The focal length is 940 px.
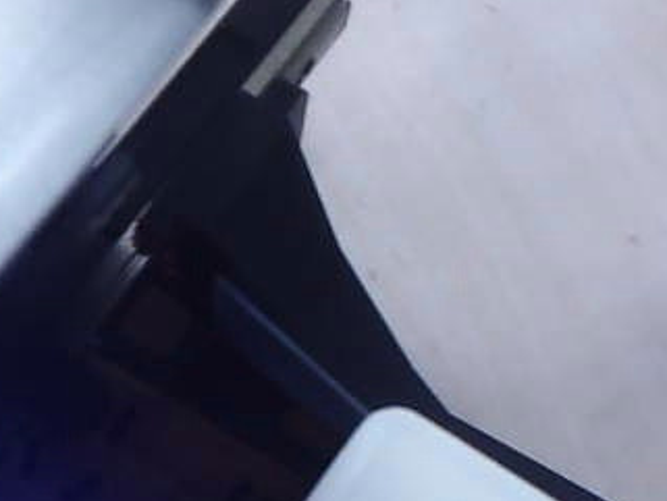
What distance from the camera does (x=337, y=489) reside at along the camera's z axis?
0.116 m

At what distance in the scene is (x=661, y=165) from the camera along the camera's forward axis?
216mm

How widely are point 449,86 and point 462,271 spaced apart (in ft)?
0.158

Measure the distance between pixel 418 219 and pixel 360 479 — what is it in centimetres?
11.3

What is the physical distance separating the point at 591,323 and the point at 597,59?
6.6cm

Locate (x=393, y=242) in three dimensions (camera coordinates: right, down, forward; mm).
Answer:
(14, -2, 221)

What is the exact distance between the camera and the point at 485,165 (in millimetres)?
224

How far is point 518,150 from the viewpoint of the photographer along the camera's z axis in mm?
224

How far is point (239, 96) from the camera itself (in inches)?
5.15

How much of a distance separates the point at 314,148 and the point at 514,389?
0.077m

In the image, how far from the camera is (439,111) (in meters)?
0.231

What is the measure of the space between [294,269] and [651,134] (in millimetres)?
122

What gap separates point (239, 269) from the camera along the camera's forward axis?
4.91 inches

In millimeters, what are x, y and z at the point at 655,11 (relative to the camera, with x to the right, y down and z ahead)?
(77, -57, 230)

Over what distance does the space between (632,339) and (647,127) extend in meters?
0.051

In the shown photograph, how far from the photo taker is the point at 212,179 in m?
0.125

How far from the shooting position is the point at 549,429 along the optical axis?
199 millimetres

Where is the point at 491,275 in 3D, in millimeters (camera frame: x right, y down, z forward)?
(36, 6, 214)
